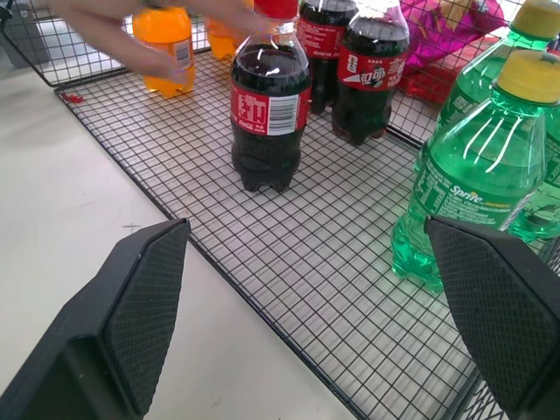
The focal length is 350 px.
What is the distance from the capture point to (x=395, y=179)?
13.66 inches

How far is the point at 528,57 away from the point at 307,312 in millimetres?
191

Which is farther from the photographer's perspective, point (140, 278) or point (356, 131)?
point (356, 131)

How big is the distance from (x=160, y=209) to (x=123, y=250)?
0.23m

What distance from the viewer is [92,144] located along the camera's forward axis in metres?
0.35

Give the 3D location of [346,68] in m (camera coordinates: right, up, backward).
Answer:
(0.066, 0.133, -0.323)

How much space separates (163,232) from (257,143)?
0.20 m

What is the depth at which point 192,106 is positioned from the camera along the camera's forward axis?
416 millimetres

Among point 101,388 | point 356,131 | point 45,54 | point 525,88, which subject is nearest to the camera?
point 101,388

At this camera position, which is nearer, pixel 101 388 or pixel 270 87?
pixel 101 388

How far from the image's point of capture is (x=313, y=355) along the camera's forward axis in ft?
0.72

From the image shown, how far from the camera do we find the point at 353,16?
311 millimetres

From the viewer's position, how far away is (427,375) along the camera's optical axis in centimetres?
21.6

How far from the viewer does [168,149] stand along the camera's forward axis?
1.164ft

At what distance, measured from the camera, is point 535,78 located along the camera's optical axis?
0.16m

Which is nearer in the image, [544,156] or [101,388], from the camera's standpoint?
[101,388]

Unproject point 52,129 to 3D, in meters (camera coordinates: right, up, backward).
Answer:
(-0.241, 0.087, -0.367)

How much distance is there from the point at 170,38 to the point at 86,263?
0.25 meters

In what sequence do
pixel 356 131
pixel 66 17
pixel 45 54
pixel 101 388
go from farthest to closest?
pixel 45 54, pixel 356 131, pixel 66 17, pixel 101 388

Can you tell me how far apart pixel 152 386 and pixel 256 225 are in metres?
0.22

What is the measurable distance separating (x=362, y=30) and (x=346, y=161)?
0.12 meters

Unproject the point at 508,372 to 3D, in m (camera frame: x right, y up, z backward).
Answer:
(0.046, -0.032, -0.067)

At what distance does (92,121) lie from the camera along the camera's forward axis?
1.248 ft
